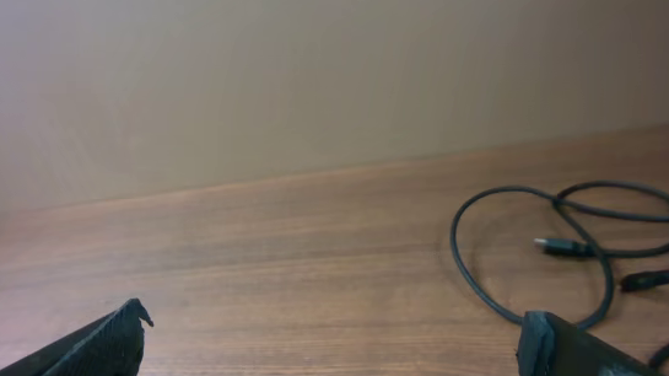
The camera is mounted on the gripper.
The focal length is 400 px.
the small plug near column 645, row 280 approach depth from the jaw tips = 17.8cm
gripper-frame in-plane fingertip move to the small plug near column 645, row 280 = 23.9cm to the right, then 12.5cm down
